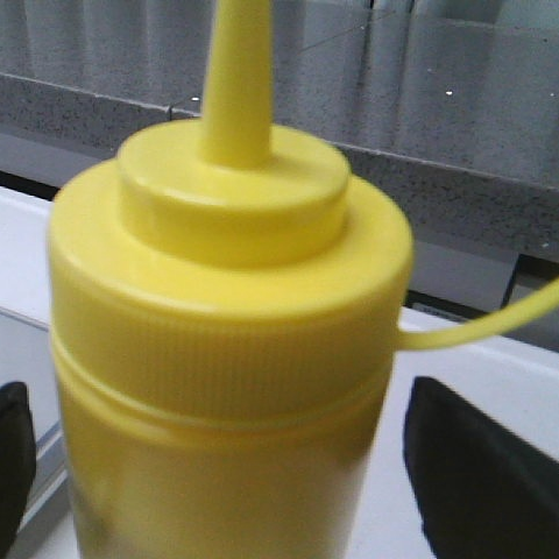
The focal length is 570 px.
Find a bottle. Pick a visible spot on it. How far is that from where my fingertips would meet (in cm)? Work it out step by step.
Where the fingertips would meet: pixel (233, 423), depth ≈ 11.7 cm
Bottle: pixel (231, 270), depth ≈ 7.9 cm
Ahead = object depth - fingertip depth = 7.9 - 11.7 = -3.8 cm
Right of the fingertips ≈ -0.1 cm
Down from the fingertips ≈ -3.1 cm
Total distance = √(ahead² + right² + down²) = √((-3.8)² + (-0.1)² + (-3.1)²) = 4.9 cm
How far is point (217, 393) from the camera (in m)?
0.078
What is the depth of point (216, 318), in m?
0.073
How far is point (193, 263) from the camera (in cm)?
8.0
